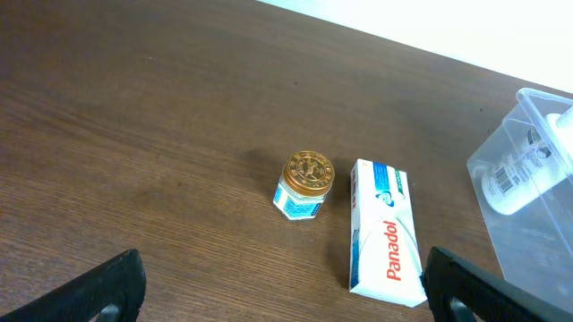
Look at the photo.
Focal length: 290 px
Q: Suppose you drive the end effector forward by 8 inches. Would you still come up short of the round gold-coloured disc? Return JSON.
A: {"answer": false}
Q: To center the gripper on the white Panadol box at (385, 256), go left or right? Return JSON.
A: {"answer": "right"}
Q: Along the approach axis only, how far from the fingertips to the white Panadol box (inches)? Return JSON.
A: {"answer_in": 3.7}
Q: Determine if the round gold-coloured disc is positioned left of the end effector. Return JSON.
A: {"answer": false}
